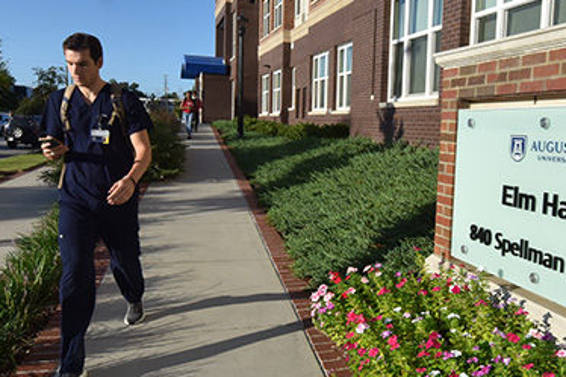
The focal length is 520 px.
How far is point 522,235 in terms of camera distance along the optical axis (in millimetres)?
2896

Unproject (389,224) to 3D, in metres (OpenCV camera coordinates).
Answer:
(0.94, 0.30, 4.81)

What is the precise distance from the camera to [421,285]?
11.6ft

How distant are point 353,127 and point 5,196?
6886 millimetres

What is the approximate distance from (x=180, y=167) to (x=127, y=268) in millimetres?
7416

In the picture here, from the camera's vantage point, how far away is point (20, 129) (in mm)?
24705

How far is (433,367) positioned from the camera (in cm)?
253

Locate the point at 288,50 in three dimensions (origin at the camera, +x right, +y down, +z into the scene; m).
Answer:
(0.16, -5.41, 19.86)

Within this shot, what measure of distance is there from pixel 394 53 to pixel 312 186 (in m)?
3.76

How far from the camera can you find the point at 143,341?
354cm

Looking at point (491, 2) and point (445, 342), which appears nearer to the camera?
point (445, 342)

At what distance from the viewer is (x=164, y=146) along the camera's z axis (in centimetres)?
1043

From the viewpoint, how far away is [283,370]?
10.4 ft

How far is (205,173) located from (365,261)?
723cm

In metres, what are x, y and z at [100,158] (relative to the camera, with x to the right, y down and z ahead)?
(-1.09, -0.19, 3.03)

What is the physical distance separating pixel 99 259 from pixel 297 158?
490 centimetres

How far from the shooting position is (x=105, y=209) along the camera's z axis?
3.10 meters

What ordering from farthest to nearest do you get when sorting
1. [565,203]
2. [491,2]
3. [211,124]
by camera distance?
1. [211,124]
2. [491,2]
3. [565,203]

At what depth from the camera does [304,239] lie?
5.15m

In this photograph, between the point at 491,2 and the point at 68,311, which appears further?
the point at 491,2

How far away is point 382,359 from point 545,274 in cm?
93

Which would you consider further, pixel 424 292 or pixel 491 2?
pixel 491 2

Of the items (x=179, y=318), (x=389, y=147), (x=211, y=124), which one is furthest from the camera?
(x=211, y=124)
